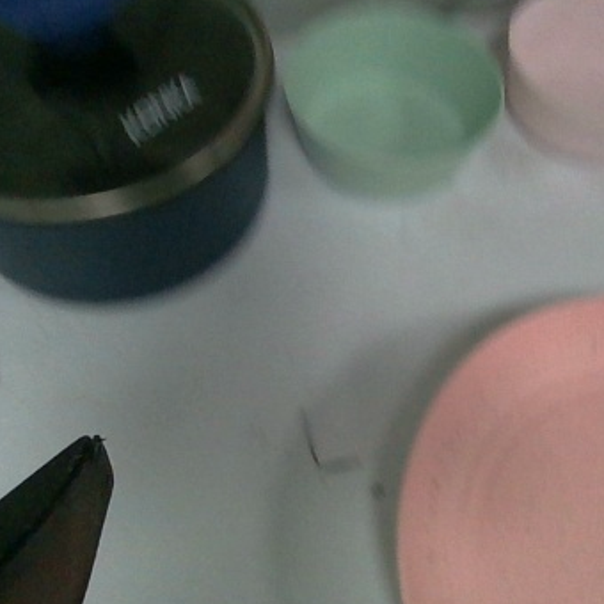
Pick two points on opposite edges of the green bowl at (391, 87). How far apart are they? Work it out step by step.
Actual size ≈ 11.6 cm
Opposite edges: (288, 99), (501, 99)
Size in pixels = 501 - 288 = 213 px
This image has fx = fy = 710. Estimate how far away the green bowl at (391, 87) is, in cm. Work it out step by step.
Distance from the camera = focal length × actual size / size in pixels = 710 × 11.6 / 213 = 38.7 cm
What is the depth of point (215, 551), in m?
0.292
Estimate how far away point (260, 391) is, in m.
0.331
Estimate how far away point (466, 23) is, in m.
0.453
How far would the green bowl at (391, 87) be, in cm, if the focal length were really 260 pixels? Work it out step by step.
Distance from the camera = focal length × actual size / size in pixels = 260 × 11.6 / 213 = 14.2 cm
